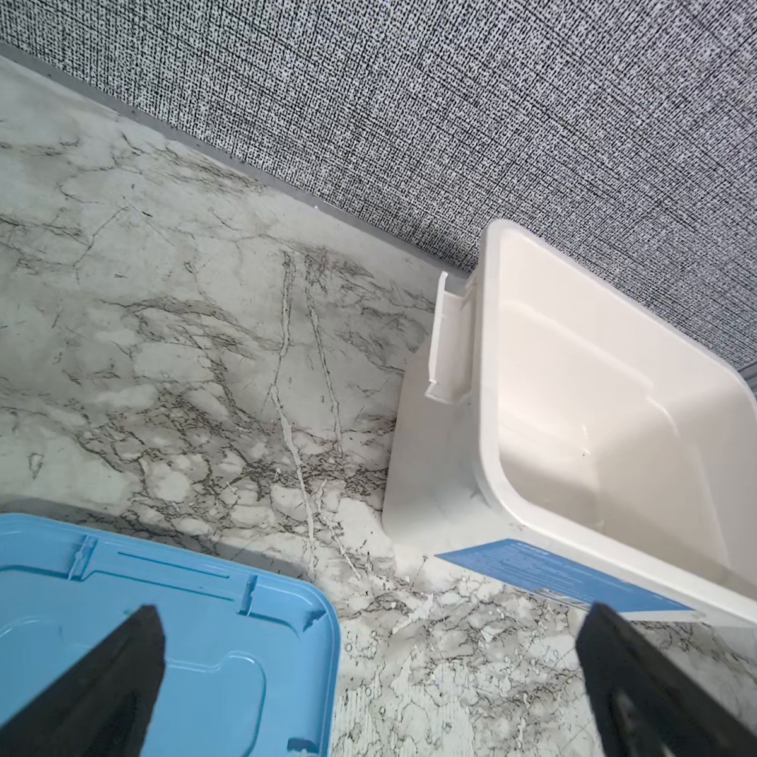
the blue lid L/R: left
the blue lid range from camera (mm): 245
